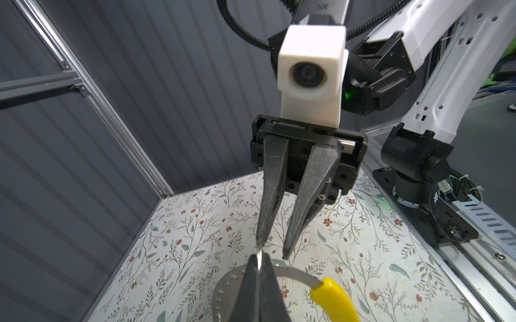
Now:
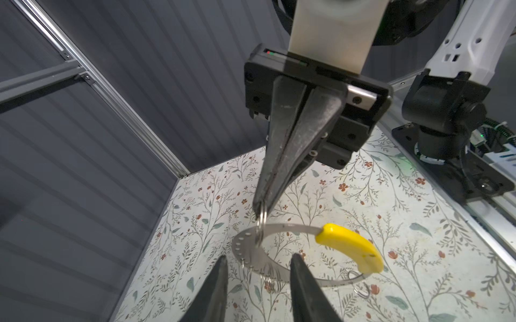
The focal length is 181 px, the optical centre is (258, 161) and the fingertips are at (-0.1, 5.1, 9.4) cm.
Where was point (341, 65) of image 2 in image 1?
[322, 123]
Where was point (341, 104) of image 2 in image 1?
[338, 155]
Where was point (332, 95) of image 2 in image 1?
[329, 148]
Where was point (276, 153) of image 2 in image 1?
[271, 193]
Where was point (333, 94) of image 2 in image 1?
[330, 147]
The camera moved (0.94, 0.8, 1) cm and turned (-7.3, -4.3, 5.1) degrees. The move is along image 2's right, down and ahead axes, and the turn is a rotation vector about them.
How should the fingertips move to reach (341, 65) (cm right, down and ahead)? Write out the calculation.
In image 1: (322, 123)
Lens distortion: small, but non-square pixels can throw off triangulation
Estimated depth ≈ 12.2 cm
Right of the camera ≈ 5.7 cm
Down from the camera ≈ -6.0 cm
Offset = (right, down, depth) - fingertips = (5.7, -6.0, 12.2) - (-0.1, 5.1, 9.4) = (5.8, -11.1, 2.8) cm
Between the fingers? no
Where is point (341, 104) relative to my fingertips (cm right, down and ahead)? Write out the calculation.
In image 1: (338, 155)
Lens distortion: small, but non-square pixels can throw off triangulation
Estimated depth ≈ 10.8 cm
Right of the camera ≈ 5.0 cm
Down from the camera ≈ -3.2 cm
Offset = (right, down, depth) - fingertips = (5.0, -3.2, 10.8) - (-0.1, 5.1, 9.4) = (5.1, -8.3, 1.4) cm
Between the fingers? no
